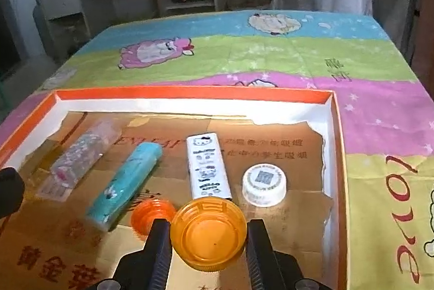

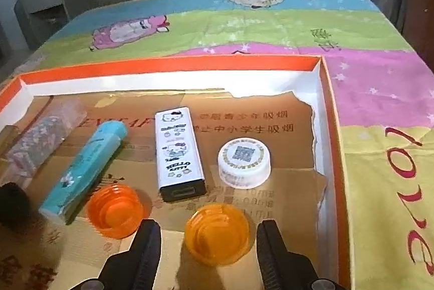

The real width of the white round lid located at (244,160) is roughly 2.9 cm.
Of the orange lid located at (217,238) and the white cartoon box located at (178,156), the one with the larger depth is the white cartoon box.
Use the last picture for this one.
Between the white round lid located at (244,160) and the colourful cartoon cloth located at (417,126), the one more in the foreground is the white round lid.
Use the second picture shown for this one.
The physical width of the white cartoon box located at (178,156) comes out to 2.5 cm.
